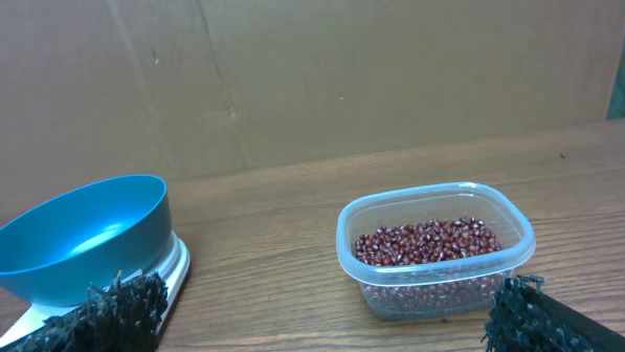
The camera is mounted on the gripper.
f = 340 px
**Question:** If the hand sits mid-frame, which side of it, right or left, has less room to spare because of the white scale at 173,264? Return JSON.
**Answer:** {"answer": "left"}

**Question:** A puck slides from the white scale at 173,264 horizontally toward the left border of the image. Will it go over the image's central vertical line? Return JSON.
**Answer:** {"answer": "no"}

